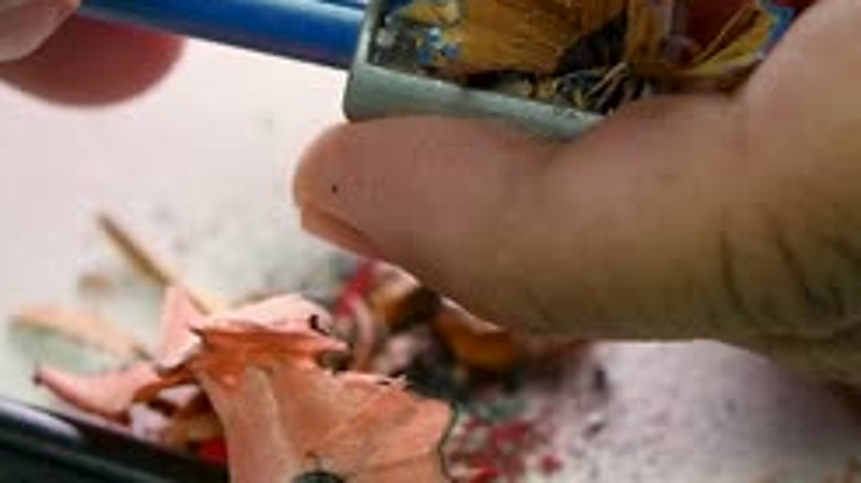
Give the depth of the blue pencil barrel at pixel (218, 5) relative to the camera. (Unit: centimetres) 32.3 cm
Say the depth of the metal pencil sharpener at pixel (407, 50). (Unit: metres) 0.306 m
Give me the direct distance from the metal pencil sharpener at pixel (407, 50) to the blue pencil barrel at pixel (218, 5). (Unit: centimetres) 2.8 cm
